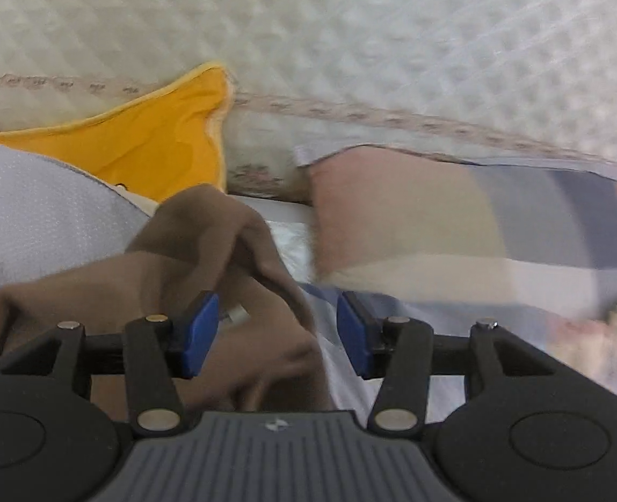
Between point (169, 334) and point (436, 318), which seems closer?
point (169, 334)

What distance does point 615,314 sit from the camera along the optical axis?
15.64 inches

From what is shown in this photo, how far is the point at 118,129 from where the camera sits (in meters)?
0.47

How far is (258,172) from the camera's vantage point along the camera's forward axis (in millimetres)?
555

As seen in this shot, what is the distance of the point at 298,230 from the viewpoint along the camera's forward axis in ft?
1.48

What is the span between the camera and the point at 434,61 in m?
0.51

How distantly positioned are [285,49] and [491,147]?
0.34 metres

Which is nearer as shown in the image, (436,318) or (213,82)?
(436,318)

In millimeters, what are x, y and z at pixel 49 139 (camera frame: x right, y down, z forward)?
(-349, -145, 452)

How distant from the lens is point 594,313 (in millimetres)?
422

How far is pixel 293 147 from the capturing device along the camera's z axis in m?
0.54

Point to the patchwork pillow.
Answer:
(484, 224)

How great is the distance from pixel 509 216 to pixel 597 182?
0.818ft

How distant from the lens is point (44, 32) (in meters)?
0.46

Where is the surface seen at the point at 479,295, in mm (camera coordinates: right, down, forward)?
(177, 49, 392)

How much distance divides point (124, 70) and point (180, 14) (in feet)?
0.41

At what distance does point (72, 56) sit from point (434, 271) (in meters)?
0.60

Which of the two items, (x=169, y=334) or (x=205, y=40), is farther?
(x=205, y=40)
